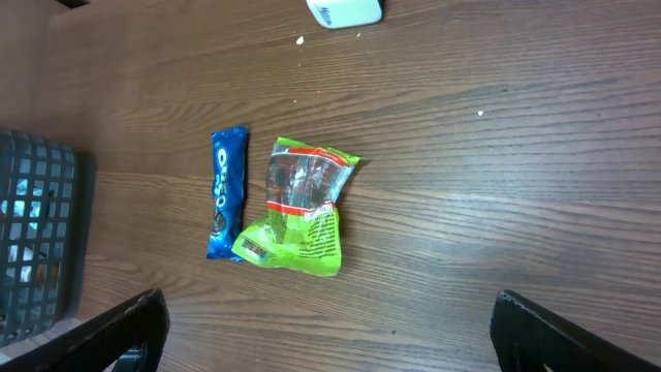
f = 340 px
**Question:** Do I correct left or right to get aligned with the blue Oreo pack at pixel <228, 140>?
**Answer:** left

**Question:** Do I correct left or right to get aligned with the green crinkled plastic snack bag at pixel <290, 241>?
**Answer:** left

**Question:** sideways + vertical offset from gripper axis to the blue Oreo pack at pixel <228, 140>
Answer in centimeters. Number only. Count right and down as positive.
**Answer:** -14.6, 7.2

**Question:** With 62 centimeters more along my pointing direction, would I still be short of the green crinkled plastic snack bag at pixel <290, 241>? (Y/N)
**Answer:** N

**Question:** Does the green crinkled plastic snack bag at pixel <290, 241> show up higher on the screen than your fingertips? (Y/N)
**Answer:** Y

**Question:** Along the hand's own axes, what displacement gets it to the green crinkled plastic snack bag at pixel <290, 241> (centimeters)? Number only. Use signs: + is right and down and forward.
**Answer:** -4.6, 15.7, 26.4

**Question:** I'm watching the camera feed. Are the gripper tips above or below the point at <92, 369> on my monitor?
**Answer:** above

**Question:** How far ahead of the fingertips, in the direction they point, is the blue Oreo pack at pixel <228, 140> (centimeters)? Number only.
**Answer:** 39.7

